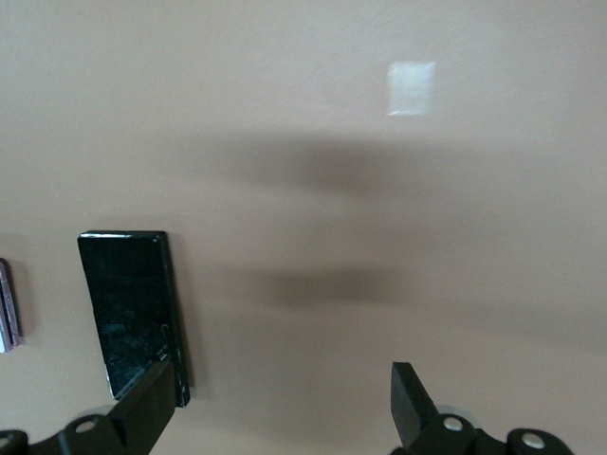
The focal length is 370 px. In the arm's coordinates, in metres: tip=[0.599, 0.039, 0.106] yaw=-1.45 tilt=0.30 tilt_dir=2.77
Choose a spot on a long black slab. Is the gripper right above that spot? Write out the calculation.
Long black slab: at (133, 313)
Where the gripper would land: (314, 263)
Offset right in the image ≈ -0.150 m
Offset up in the image ≈ -0.048 m
Image right, in the arm's axes = (cos(yaw), sin(yaw)) = (cos(-1.45), sin(-1.45)) = (0.121, -0.993)
Image up, in the arm's axes = (-sin(yaw), cos(yaw)) = (0.993, 0.121)
Move = offset right × image right + offset up × image up = -0.150 × (0.121, -0.993) + (-0.048) × (0.993, 0.121) = (-0.066, 0.143) m
Target = tip + move = (0.599, 0.039) + (-0.066, 0.143) = (0.533, 0.182) m
Distance to move = √((-0.066)² + 0.143²) = 0.157 m
Lined up (within 0.02 m)? 0.157 ≥ 0.02, so no
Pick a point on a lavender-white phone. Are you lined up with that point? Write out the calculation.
Lavender-white phone: at (6, 306)
Where the gripper would land: (314, 263)
Offset right in the image ≈ -0.269 m
Offset up in the image ≈ -0.050 m
Image right, in the arm's axes = (cos(yaw), sin(yaw)) = (cos(-1.45), sin(-1.45)) = (0.121, -0.993)
Image up, in the arm's axes = (-sin(yaw), cos(yaw)) = (0.993, 0.121)
Move = offset right × image right + offset up × image up = -0.269 × (0.121, -0.993) + (-0.050) × (0.993, 0.121) = (-0.082, 0.261) m
Target = tip + move = (0.599, 0.039) + (-0.082, 0.261) = (0.517, 0.300) m
Distance to move = √((-0.082)² + 0.261²) = 0.274 m
Lined up (within 0.02 m)? 0.274 ≥ 0.02, so no
